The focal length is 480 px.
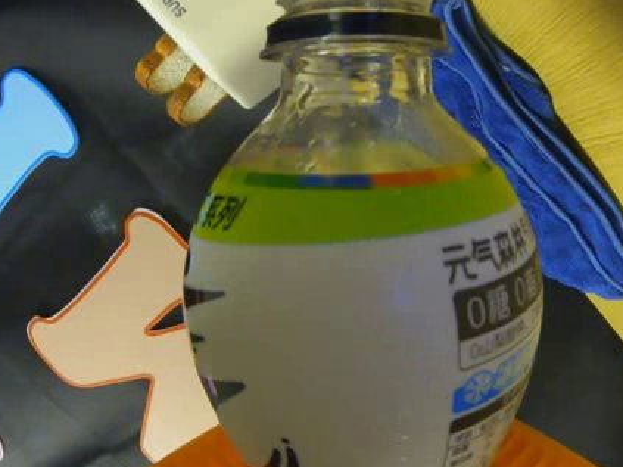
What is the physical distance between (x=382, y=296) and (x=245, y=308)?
0.02 meters

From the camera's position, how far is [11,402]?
2.037ft

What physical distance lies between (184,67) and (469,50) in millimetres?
250

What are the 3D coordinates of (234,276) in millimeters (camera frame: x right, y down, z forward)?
(-13, 8, 76)

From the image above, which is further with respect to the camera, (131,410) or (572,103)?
(131,410)

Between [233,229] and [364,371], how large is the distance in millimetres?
34

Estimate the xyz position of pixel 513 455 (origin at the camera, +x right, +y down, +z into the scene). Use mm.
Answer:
(46, 63, 95)

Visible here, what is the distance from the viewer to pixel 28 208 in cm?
59.4

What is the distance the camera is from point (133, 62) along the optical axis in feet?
1.87

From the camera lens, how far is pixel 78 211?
1.964 feet

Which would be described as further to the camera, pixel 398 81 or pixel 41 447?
pixel 41 447

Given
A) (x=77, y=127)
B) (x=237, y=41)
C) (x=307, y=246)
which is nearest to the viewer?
(x=307, y=246)

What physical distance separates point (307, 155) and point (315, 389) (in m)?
0.04

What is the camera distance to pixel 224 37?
31.6cm

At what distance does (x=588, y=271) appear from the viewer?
1.315ft

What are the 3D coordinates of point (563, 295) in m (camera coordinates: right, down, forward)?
(0.400, 0.119, 0.674)

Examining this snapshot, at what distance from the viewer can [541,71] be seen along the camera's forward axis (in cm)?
27.2

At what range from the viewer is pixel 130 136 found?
0.59 m

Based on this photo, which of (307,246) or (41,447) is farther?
(41,447)

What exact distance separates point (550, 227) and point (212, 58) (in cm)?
33.1

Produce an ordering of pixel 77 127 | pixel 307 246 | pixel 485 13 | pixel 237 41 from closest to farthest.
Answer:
pixel 307 246 → pixel 485 13 → pixel 237 41 → pixel 77 127

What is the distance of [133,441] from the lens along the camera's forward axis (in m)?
0.62

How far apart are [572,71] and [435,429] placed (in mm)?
265
